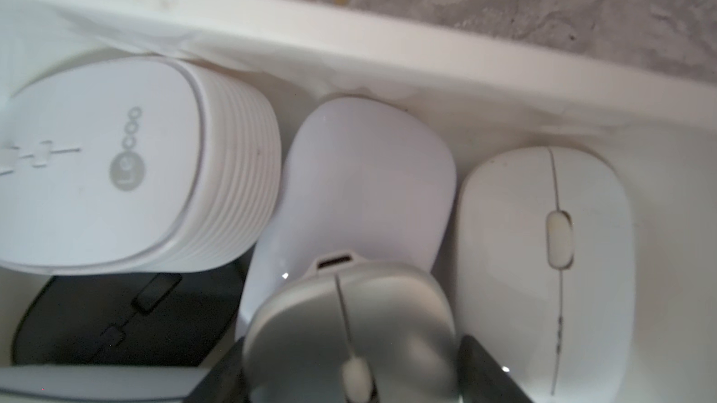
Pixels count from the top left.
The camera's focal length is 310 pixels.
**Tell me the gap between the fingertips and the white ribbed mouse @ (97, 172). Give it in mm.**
I'd put it at 86 mm.

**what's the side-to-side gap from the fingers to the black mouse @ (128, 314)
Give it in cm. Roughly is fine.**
From here, 8 cm to the left.

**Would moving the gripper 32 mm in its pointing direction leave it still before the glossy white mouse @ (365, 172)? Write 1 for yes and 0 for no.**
0

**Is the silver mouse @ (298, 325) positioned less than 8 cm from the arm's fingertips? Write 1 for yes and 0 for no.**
1

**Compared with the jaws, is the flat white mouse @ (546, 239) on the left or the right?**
It's right for the flat white mouse @ (546, 239).

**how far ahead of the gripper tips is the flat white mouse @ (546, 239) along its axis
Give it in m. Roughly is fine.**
0.01 m forward.

